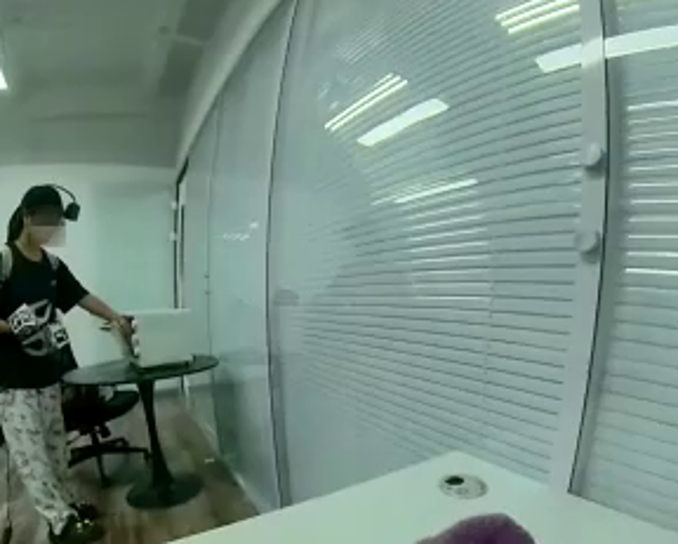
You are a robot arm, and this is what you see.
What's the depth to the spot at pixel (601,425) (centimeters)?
33.7 centimeters
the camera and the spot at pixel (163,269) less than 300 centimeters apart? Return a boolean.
false
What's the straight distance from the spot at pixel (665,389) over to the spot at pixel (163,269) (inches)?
181.4 inches
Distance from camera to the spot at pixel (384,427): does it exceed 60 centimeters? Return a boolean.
true
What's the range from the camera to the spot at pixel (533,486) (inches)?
14.5 inches
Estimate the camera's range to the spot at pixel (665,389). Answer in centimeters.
28.1 centimeters
